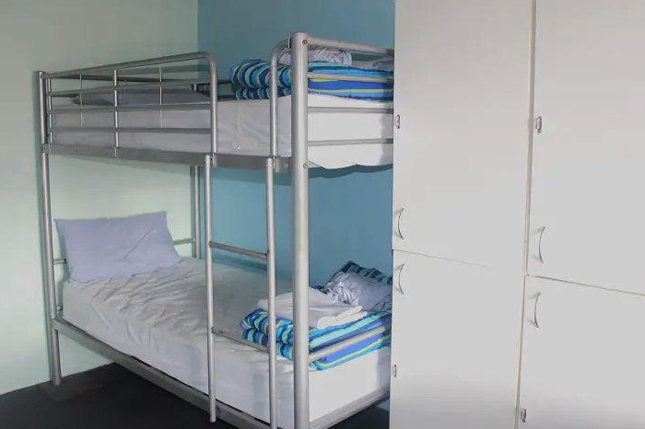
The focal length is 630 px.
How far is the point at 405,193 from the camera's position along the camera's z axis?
2.37m

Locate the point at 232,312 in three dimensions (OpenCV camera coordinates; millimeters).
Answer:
(-439, 480, 3095)

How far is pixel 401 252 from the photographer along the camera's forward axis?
242 cm

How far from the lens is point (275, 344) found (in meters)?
2.24

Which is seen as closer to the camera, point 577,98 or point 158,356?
point 577,98

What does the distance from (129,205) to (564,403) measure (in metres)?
2.98

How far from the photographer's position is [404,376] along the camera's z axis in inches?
96.7

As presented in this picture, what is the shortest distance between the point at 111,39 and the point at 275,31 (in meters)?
1.03

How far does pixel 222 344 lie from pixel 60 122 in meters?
1.74

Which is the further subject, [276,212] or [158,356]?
[276,212]

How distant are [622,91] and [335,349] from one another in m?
1.29

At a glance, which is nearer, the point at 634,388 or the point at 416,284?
the point at 634,388

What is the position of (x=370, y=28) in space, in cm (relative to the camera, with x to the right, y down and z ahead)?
(24, -93, 315)

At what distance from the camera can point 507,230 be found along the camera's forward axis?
82.5 inches

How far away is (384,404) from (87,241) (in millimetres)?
1952

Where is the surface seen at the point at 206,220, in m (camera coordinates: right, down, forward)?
(-0.45, 0.02, 2.46)

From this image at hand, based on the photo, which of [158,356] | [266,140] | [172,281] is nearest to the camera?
[266,140]

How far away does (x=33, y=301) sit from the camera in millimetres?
3714

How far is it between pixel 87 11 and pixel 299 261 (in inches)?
97.8

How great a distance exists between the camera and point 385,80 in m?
2.48

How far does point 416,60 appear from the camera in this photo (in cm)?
228

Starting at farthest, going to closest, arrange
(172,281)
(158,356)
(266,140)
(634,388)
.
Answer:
(172,281) → (158,356) → (266,140) → (634,388)

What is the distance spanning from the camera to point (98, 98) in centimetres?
336
